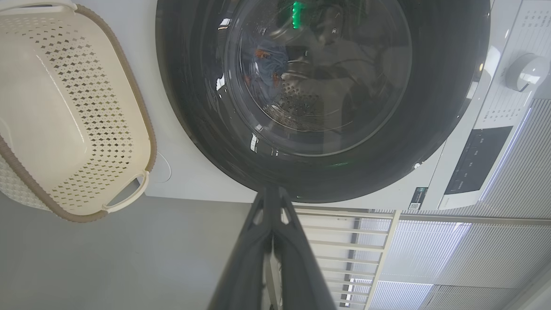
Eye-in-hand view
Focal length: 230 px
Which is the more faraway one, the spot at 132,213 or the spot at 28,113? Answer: The spot at 132,213
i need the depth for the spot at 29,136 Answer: Around 35.7 centimetres
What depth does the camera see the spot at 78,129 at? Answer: Around 44.0 centimetres
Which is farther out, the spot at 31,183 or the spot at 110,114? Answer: The spot at 110,114
